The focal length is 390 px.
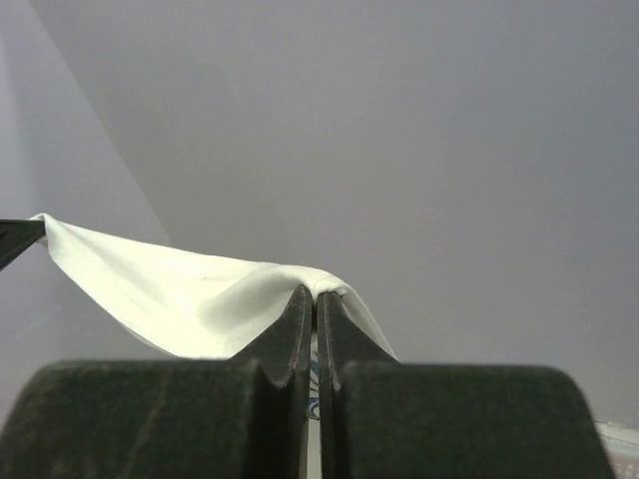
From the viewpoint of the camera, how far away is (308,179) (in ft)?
2.163

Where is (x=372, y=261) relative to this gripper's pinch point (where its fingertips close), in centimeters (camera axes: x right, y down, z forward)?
(9.4, 1.3, 54.0)

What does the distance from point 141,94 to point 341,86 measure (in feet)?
1.407

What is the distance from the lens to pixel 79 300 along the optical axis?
804 mm

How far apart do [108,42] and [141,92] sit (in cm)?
9.6

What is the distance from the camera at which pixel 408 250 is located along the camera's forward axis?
63.7cm

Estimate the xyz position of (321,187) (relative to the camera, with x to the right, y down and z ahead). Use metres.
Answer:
(0.004, -0.094, 0.653)

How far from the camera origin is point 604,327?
53.9 cm

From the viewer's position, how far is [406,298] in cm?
69.6

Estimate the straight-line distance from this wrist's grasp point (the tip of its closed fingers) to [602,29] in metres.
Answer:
0.415

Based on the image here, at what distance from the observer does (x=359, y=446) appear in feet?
0.100

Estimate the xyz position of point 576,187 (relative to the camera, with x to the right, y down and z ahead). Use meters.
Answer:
(0.303, -0.067, 0.458)

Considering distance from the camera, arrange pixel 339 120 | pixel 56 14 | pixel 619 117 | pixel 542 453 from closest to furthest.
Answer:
pixel 542 453, pixel 619 117, pixel 339 120, pixel 56 14

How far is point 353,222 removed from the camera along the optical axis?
66.1 centimetres

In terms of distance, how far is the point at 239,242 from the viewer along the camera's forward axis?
2.814 ft

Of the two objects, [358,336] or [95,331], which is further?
[95,331]

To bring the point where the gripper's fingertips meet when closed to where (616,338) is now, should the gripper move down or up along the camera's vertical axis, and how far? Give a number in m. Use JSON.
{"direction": "down", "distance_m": 0.113}

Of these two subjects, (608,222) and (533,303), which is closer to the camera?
(608,222)

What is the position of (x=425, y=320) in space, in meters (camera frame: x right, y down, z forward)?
(0.190, 0.138, 0.703)

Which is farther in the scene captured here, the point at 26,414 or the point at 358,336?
the point at 358,336

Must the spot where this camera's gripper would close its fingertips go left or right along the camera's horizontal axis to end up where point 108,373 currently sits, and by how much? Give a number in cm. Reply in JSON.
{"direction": "left", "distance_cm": 1.7}

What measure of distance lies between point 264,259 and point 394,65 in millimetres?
492

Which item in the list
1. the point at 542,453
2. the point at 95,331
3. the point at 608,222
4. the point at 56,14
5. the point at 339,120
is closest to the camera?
the point at 542,453

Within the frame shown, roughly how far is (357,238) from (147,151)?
0.499m

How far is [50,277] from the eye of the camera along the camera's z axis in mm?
759

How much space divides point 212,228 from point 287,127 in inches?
13.90
